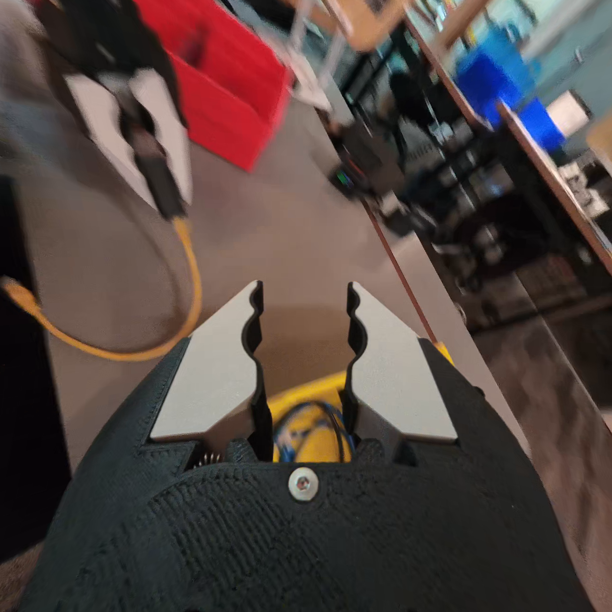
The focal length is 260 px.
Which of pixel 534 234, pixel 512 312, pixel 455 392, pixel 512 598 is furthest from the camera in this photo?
pixel 512 312

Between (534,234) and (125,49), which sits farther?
(534,234)

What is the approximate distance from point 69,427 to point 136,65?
30.9cm

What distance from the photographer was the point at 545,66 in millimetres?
2704

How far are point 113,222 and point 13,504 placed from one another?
0.952 ft

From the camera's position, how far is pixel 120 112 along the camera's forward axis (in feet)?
0.771

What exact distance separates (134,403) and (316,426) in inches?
11.61

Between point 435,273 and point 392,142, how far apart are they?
8.387 ft

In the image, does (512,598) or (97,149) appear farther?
(97,149)

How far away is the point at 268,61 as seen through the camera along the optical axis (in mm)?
466

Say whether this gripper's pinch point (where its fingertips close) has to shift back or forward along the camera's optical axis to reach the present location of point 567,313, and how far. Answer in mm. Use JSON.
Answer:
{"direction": "forward", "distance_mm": 2748}

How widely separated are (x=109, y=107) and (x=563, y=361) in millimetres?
4226

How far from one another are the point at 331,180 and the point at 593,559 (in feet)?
9.580

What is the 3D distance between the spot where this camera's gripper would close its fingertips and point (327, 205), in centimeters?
44.0

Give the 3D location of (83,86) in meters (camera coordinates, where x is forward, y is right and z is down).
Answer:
(0.203, -0.176, -0.174)

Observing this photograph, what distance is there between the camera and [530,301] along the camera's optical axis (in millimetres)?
3148

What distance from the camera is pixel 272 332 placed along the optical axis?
356mm

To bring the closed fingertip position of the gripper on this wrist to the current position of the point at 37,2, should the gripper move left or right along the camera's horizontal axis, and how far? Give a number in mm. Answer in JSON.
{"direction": "left", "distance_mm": 194}

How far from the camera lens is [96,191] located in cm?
30.3

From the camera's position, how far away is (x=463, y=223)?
6.779 ft

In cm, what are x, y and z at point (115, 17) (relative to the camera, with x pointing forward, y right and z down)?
(20.3, -15.0, -22.8)

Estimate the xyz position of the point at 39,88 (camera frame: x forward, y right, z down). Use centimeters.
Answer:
(30.8, -32.0, -26.1)

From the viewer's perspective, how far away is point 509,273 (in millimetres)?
1974

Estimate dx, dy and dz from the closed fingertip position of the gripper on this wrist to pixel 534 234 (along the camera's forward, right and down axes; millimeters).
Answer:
(1243, 1241, -378)

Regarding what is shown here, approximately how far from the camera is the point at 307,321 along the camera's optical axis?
39.6cm

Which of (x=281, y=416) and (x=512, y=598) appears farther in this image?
(x=281, y=416)

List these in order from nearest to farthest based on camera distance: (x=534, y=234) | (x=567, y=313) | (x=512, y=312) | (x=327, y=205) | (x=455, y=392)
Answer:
(x=455, y=392) → (x=327, y=205) → (x=534, y=234) → (x=512, y=312) → (x=567, y=313)
